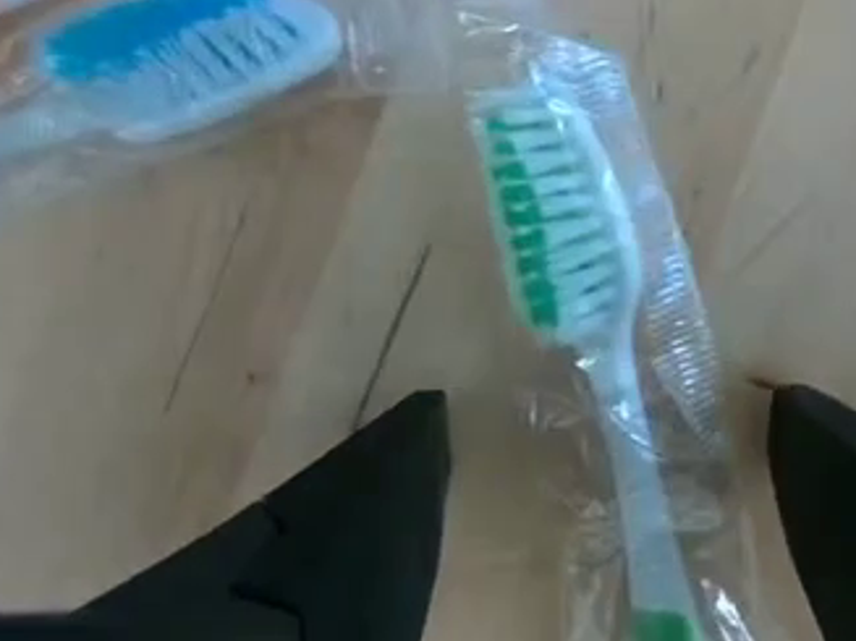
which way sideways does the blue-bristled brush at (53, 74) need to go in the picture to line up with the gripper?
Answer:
Right
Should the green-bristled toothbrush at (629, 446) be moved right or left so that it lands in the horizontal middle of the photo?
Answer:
Left
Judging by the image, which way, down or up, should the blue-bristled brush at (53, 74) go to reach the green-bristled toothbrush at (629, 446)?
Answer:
Down
